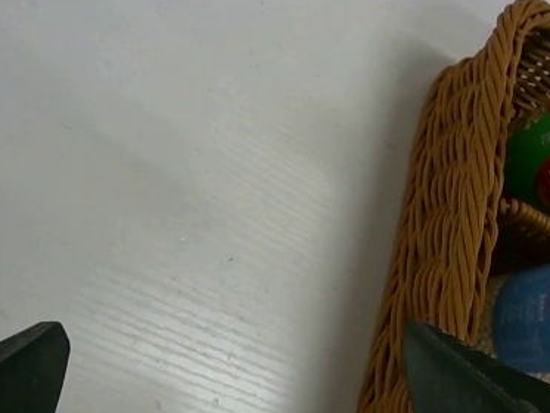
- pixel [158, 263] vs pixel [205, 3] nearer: pixel [158, 263]
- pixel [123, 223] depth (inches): 9.2
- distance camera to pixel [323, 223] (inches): 11.0
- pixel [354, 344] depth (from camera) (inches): 10.5
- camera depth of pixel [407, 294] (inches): 10.3
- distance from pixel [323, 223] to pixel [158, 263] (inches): 3.4
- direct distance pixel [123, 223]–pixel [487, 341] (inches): 6.4
